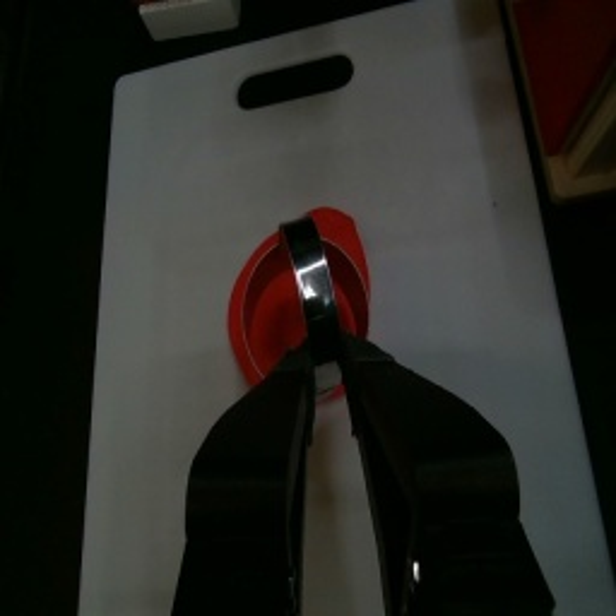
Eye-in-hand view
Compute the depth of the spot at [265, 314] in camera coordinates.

From where the picture was taken, the spot at [265, 314] is about 0.212 metres away.

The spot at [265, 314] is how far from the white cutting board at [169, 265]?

The white cutting board at [169, 265] and the spot at [265, 314] sit about 0.078 metres from each other.

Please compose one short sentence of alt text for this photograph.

A black gripper holds a shiny, dark strip over a red container on a white board.

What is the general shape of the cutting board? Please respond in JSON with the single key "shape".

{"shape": "rectangle with rounded corners"}

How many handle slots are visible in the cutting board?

There is one handle slot visible in the cutting board.

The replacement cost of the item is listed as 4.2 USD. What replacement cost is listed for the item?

4.2 USD

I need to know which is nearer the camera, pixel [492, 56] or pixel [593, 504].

From the camera's viewpoint, the closer of pixel [492, 56] and pixel [593, 504] is pixel [593, 504].

